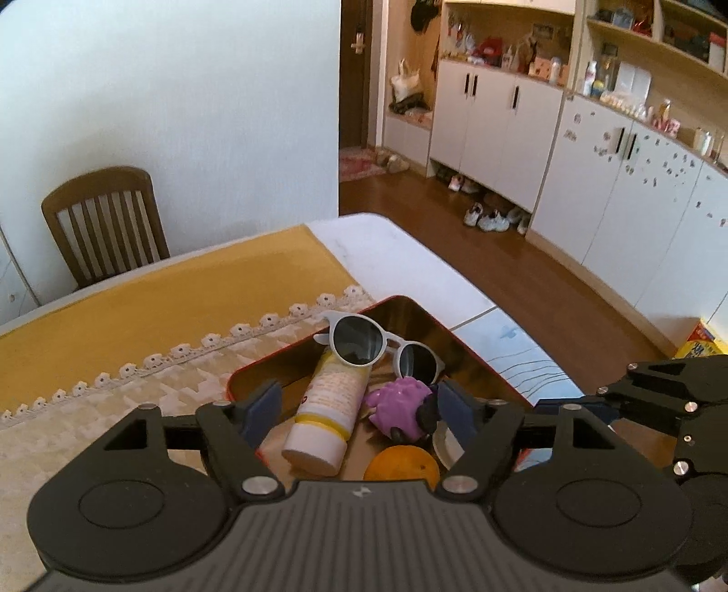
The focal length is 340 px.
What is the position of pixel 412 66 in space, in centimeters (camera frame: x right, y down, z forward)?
(43.1, -200.2, 234.5)

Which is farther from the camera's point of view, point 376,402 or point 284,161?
point 284,161

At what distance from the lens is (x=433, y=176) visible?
2490mm

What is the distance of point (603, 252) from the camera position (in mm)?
1450

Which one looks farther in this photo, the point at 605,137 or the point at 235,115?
the point at 605,137

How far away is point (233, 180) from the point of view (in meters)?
1.040

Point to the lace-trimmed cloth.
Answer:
(137, 392)

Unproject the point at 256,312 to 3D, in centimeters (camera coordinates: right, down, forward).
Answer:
(-11.7, 1.0, 37.2)

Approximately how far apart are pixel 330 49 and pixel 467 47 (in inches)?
63.23

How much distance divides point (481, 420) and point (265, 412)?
0.077 m

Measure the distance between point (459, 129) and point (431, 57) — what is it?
833mm

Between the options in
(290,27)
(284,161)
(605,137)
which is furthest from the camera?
(605,137)

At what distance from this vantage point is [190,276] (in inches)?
16.27

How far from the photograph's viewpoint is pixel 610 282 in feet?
4.781

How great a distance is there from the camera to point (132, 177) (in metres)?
0.710

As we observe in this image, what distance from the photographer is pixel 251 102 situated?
902 mm

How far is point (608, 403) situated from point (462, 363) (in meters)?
0.146

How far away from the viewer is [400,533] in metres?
0.045
